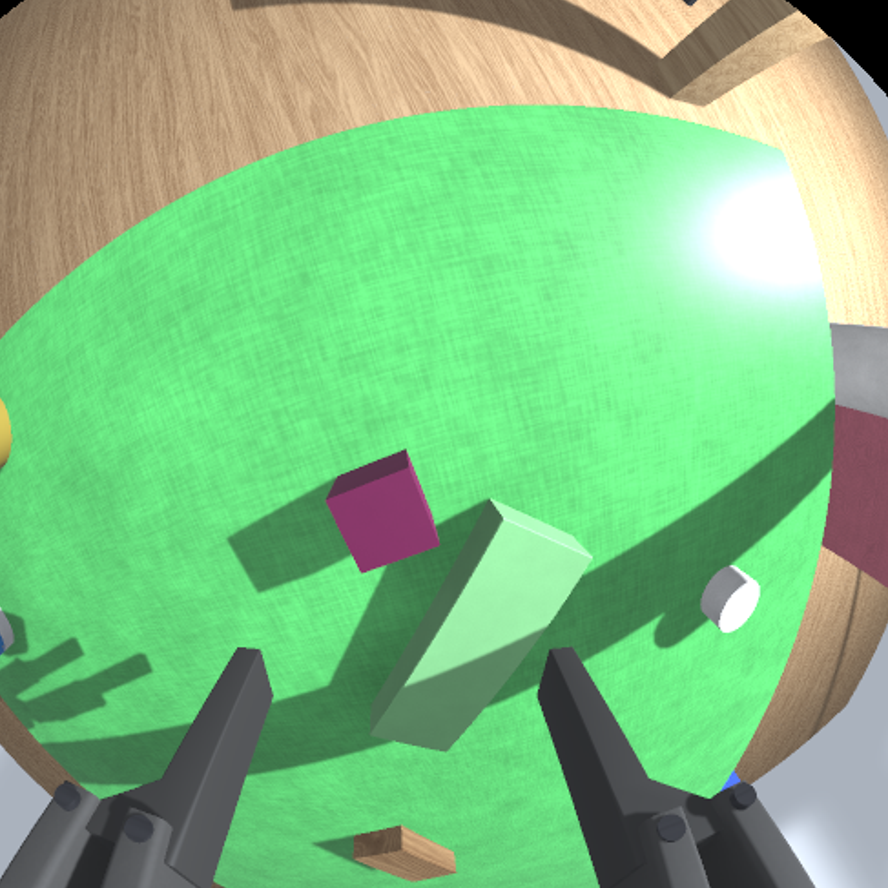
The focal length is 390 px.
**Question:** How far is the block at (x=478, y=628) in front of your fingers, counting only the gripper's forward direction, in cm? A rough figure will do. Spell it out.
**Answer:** Nine centimetres.

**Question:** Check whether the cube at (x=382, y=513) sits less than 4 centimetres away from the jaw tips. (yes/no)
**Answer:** No.

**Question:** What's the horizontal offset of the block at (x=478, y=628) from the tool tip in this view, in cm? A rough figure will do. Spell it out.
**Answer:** Right three centimetres.

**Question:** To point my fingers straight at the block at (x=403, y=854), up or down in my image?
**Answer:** Down.

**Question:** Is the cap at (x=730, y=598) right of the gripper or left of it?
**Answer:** Right.

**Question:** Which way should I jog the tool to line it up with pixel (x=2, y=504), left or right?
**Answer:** Left.

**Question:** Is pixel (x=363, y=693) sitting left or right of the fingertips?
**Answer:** Left.

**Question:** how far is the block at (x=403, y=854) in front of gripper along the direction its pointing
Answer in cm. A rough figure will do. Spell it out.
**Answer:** Eight centimetres.

